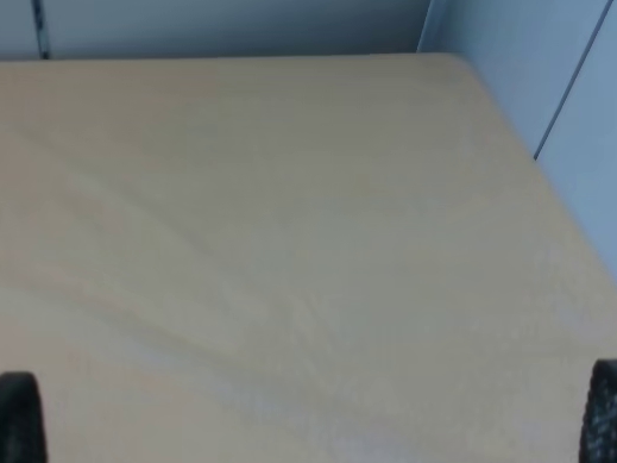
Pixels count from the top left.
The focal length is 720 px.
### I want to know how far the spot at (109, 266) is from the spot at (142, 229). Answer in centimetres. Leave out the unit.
4.0

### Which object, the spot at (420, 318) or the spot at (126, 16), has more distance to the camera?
spot at (126, 16)

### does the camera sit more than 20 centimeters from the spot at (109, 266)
yep

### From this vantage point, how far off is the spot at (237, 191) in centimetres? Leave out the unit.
54.8

